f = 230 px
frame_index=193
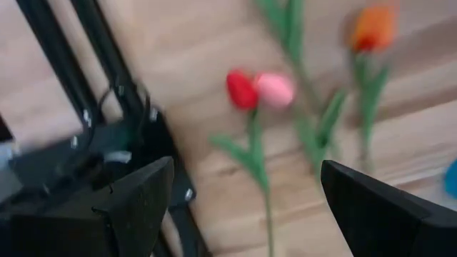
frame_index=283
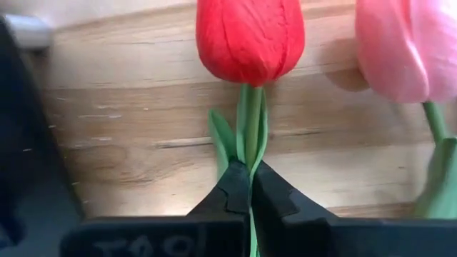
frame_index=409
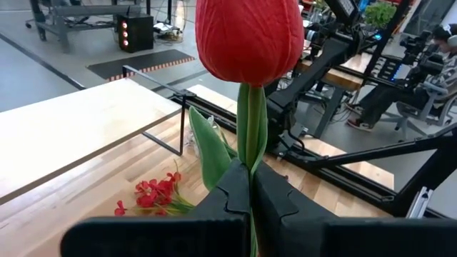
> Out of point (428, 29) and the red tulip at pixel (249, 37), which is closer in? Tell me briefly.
It's the red tulip at pixel (249, 37).
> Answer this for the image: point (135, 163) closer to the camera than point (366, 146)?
yes
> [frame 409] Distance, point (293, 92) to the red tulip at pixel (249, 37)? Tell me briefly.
My estimate is 55.4 centimetres.
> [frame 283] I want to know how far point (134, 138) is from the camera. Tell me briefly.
It's roughly 10.9 centimetres from the lens.
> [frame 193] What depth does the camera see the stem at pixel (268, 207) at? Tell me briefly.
That's 31.1 centimetres.
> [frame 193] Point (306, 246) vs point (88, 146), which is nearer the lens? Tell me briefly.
The closer one is point (88, 146).
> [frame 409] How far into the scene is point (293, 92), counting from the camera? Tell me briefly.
Its depth is about 60.6 centimetres.
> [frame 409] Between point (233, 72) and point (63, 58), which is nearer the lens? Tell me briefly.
Point (233, 72).
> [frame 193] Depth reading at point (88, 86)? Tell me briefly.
Estimated at 26.8 centimetres.
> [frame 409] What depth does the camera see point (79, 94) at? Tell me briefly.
49.6 centimetres.
